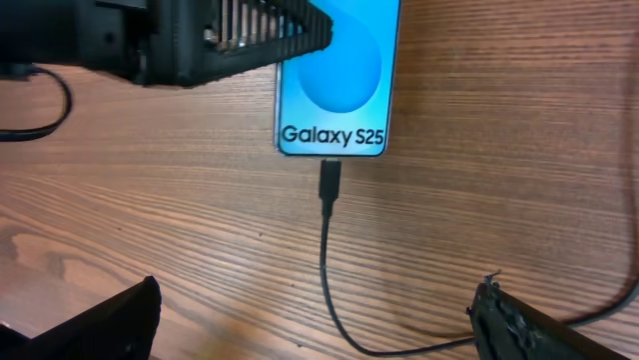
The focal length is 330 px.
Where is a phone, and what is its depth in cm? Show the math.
Position in the image: (333, 93)
Opposite edges: (276, 74), (392, 80)
Span in the image = √((392 - 276)² + (80 - 74)²) = 116 px
Actual span ≈ 6.0 cm
Depth = focal length · actual span / span in the image = 330 · 6.0 / 116 = 17.1 cm
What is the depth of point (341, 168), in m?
0.246
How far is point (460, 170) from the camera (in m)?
0.212
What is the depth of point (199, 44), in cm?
13.2
